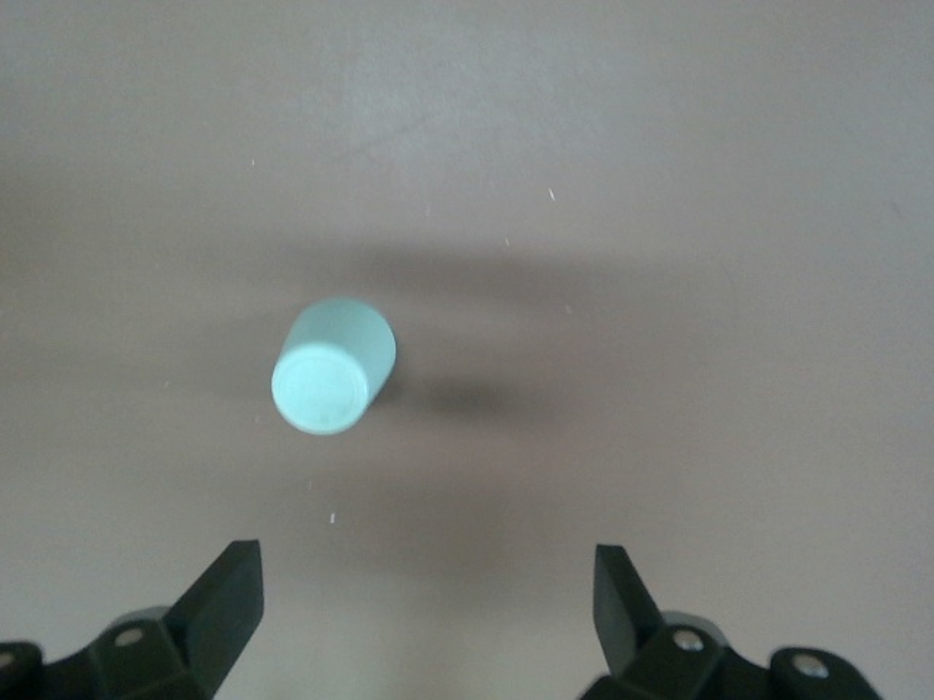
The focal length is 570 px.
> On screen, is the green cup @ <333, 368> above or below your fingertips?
above
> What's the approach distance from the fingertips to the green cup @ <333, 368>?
6.4 in
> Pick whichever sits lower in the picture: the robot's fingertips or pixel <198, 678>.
pixel <198, 678>
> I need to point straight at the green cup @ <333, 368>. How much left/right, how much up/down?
left: 2.6 in, up: 1.3 in
